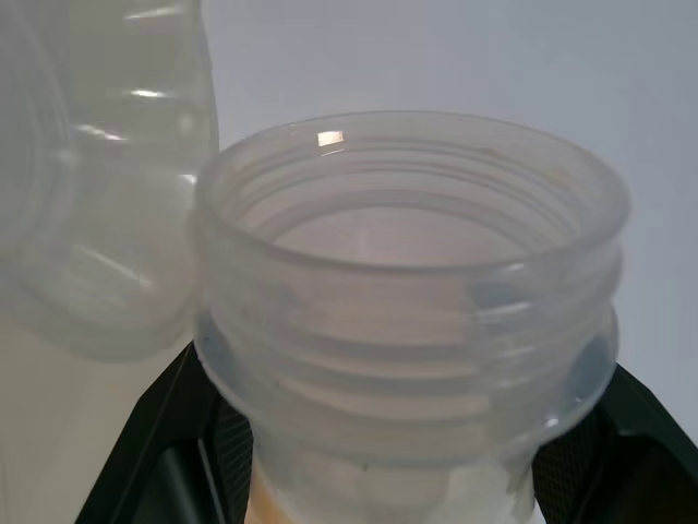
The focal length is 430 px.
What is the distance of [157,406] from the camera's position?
6.6cm

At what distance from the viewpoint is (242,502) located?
0.242ft

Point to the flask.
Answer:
(409, 284)

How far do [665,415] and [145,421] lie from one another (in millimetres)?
79

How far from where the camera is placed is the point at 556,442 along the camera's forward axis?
0.237 feet

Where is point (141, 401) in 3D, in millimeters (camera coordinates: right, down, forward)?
(-32, 22, 67)

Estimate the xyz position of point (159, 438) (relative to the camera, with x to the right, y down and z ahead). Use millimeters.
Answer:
(-27, 26, 62)

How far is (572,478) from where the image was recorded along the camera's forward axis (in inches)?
2.69

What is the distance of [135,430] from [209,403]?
1.1 cm

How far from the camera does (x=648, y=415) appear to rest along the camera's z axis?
0.06m

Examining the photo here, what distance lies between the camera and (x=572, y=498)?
68 mm

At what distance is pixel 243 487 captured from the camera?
0.242 feet

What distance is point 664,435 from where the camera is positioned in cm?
6.1
